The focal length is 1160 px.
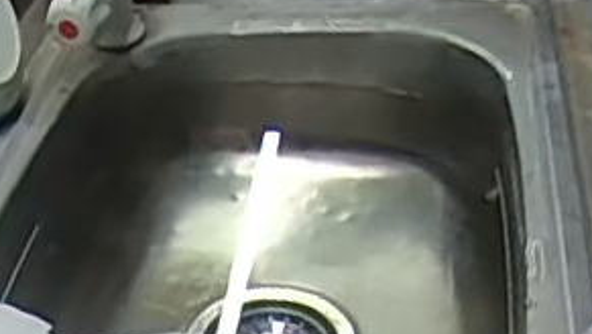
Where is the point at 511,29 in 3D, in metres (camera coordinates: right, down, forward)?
(0.149, -0.095, 0.834)

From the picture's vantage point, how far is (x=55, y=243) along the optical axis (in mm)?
856

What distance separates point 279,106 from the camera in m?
0.900

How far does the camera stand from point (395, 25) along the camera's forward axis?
86.0 centimetres

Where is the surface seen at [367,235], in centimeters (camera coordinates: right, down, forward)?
(4.6, 4.5, 77.9)

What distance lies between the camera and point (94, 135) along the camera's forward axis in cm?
79.1

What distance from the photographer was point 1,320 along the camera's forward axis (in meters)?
0.567

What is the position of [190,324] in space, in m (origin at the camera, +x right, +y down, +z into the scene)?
(-0.066, 0.099, 0.721)

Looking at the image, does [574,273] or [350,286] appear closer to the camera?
[574,273]

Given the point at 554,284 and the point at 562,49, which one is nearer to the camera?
the point at 554,284

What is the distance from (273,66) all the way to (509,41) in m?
0.166

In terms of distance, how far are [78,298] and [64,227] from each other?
72 mm

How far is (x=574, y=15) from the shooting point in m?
0.851

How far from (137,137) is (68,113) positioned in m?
0.070

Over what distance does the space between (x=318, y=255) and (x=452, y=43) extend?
0.177m

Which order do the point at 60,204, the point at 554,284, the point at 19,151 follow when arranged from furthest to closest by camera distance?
the point at 60,204
the point at 19,151
the point at 554,284

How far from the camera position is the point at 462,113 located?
0.824 metres

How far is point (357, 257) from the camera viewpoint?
2.494 ft

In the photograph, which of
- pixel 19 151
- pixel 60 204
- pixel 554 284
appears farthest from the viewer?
pixel 60 204

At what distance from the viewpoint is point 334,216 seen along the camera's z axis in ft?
2.602

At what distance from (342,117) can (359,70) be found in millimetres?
56

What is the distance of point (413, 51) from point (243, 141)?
0.188 m
